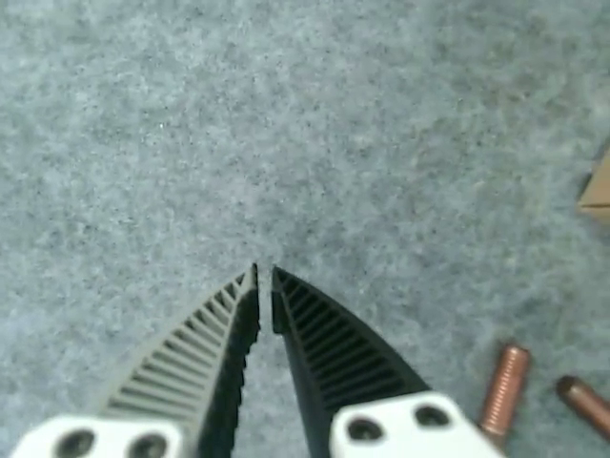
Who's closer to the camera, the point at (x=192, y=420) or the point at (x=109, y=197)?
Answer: The point at (x=192, y=420)
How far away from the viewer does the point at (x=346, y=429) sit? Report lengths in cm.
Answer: 7.1 cm
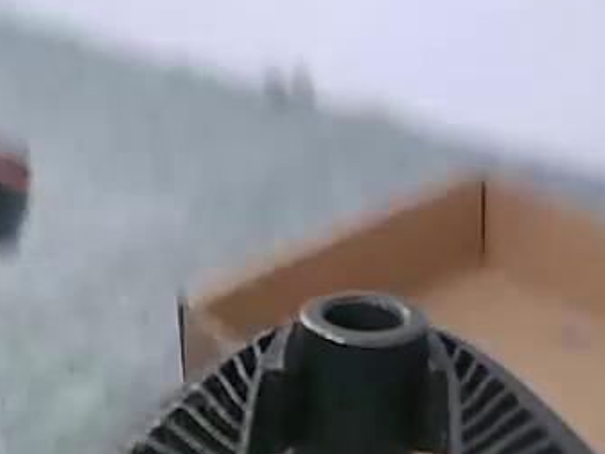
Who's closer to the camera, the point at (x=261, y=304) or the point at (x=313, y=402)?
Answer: The point at (x=313, y=402)
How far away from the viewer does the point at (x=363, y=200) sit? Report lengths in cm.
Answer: 39.5 cm
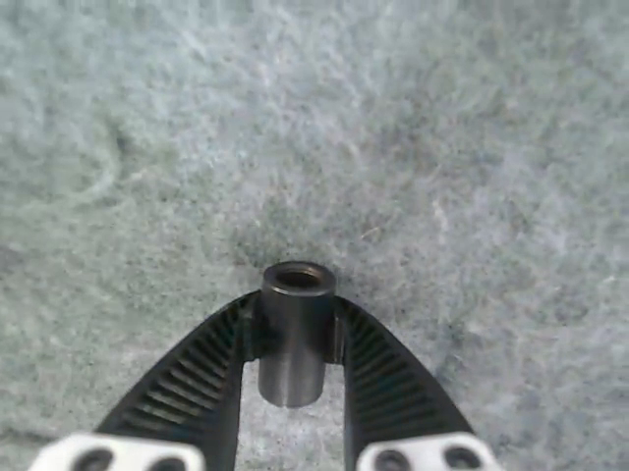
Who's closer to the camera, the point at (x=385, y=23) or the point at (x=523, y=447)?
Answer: The point at (x=385, y=23)
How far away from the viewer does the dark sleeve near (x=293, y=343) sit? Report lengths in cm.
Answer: 10.8 cm
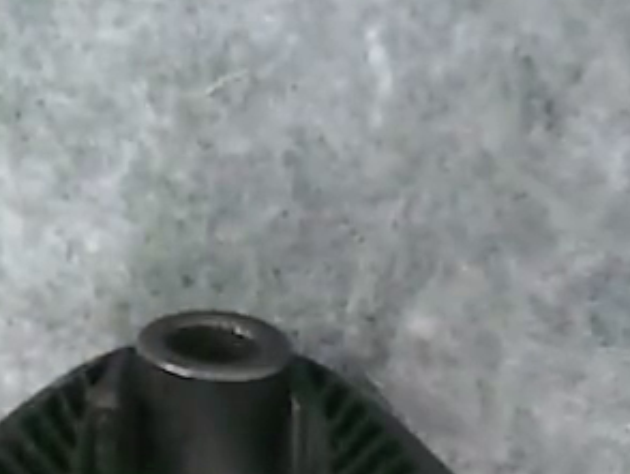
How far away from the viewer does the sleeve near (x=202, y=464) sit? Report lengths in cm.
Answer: 11.0 cm
